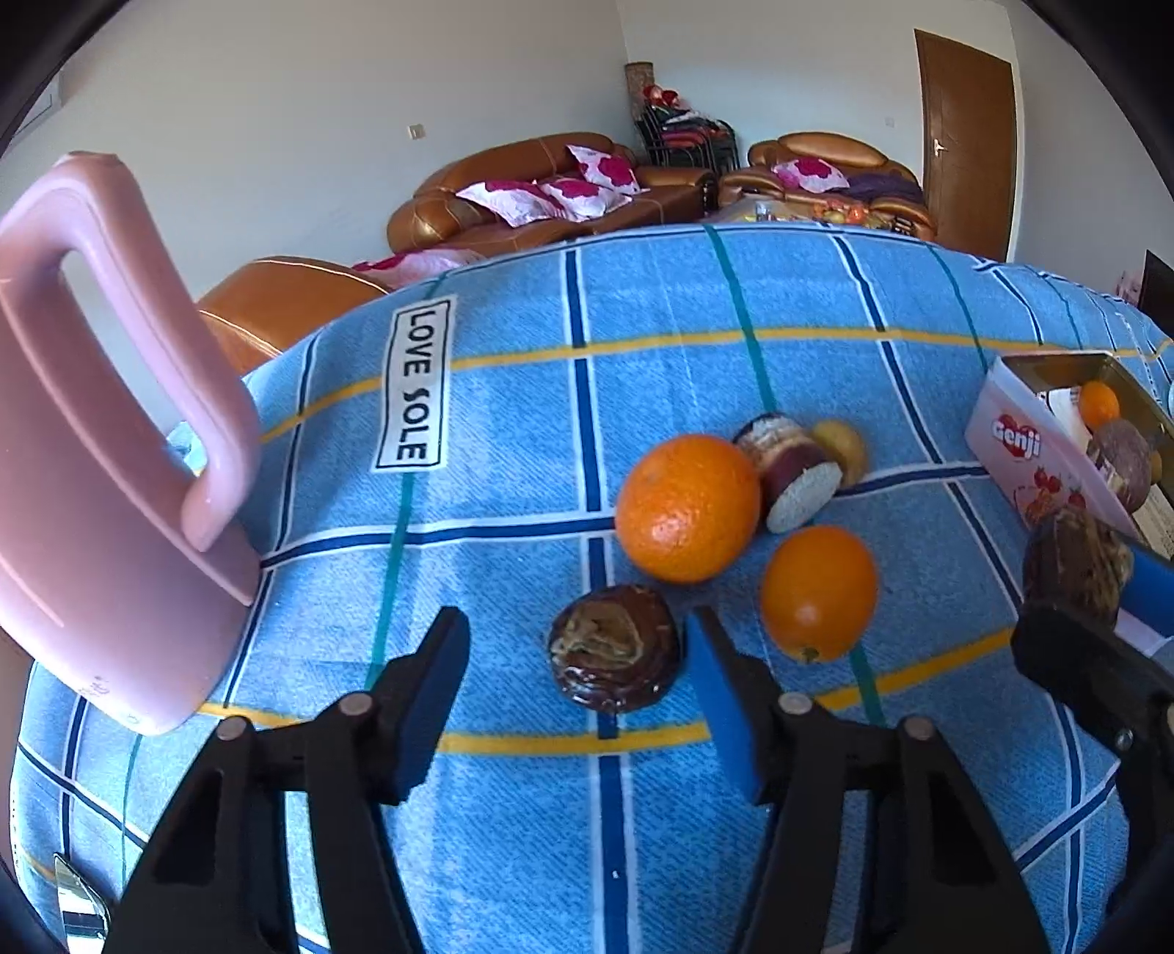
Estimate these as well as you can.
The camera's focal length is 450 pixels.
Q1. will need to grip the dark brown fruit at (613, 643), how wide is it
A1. Approximately 3.4 cm.

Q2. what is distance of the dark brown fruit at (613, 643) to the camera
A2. It's about 11.0 cm away.

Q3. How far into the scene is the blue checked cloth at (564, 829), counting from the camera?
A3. 9.4 cm.

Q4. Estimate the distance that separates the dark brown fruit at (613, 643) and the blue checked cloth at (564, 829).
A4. That's roughly 5.3 cm.

